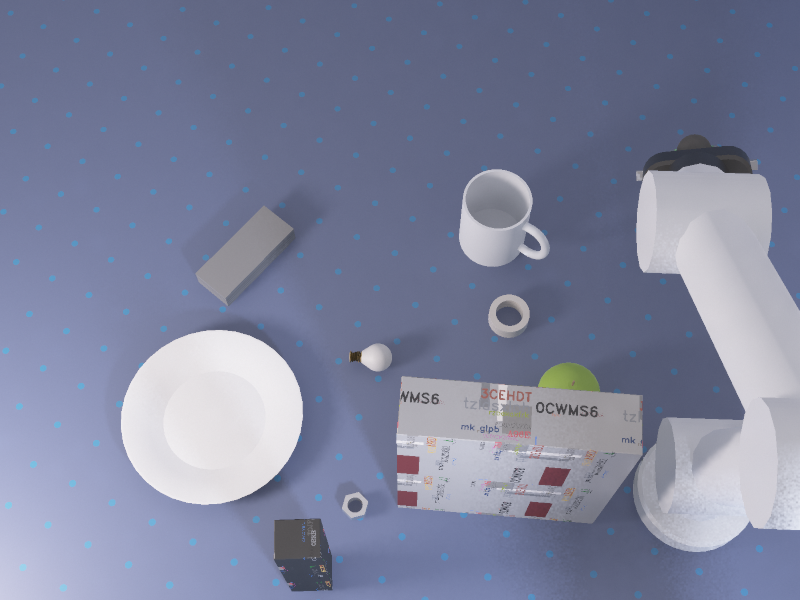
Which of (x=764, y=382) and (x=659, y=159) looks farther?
(x=659, y=159)

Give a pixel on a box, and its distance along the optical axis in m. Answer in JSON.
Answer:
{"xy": [514, 448], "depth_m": 1.010}

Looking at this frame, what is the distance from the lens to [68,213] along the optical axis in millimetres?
1407

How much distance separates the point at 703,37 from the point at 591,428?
28.24 inches

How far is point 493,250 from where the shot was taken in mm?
1336

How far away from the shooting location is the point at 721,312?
0.964m

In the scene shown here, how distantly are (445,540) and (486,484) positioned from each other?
14.3cm

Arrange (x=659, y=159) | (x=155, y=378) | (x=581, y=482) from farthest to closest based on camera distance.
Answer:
(x=155, y=378), (x=659, y=159), (x=581, y=482)

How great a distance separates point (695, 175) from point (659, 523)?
383mm

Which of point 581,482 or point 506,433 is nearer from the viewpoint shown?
point 506,433

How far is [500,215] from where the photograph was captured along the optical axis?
1400 millimetres

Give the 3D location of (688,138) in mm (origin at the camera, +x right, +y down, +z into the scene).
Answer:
(326, -182, 1295)

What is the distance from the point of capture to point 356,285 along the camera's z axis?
1.369 meters

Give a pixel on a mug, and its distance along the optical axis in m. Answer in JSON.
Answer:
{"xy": [499, 210], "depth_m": 1.403}

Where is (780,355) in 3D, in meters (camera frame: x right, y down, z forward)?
(0.296, 0.043, 0.894)

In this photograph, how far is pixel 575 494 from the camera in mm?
1144

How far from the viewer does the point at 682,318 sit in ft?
4.434

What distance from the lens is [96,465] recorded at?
1284 millimetres

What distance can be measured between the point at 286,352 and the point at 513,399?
39.8 centimetres
